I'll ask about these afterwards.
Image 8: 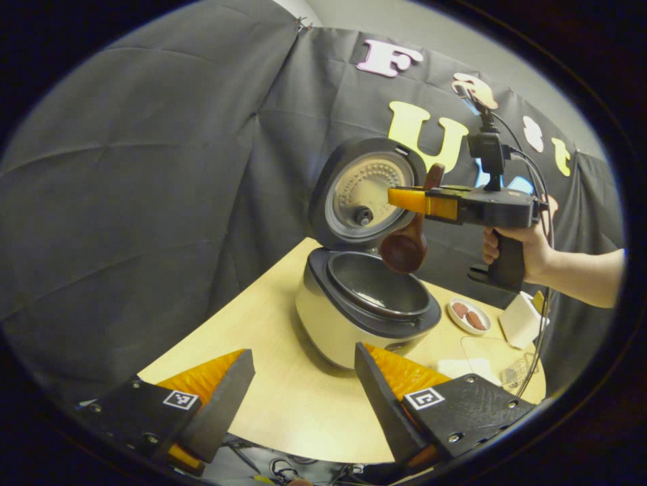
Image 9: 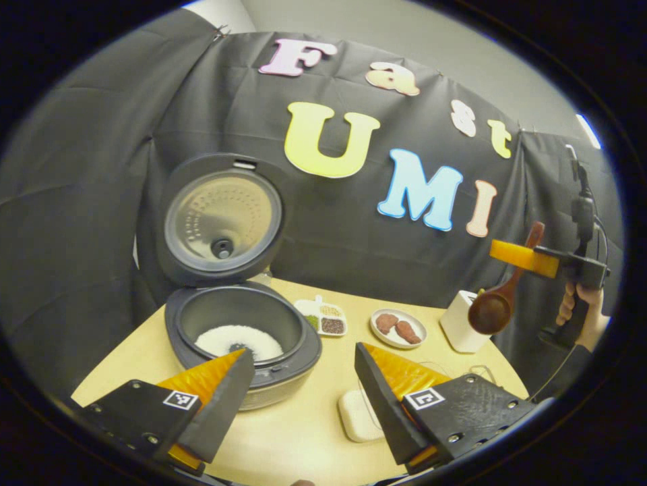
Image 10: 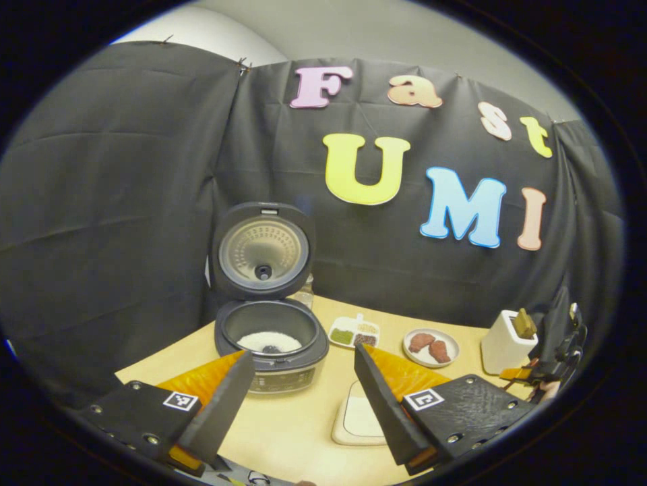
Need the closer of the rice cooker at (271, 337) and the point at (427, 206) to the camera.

The rice cooker at (271, 337), I think.

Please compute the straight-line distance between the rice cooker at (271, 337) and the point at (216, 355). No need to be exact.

About 17 cm.

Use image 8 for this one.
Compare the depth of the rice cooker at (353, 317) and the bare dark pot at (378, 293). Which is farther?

The bare dark pot is further.

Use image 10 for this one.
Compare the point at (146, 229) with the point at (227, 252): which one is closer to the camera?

Closer: the point at (227, 252)

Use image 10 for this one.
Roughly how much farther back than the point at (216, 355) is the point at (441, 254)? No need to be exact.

Estimated 34 cm.

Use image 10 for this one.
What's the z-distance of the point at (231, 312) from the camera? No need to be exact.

Maybe 44 cm.

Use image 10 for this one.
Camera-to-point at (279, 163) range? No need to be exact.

Around 88 cm.

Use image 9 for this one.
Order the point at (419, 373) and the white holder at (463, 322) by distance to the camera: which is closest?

Looks like the point at (419, 373).

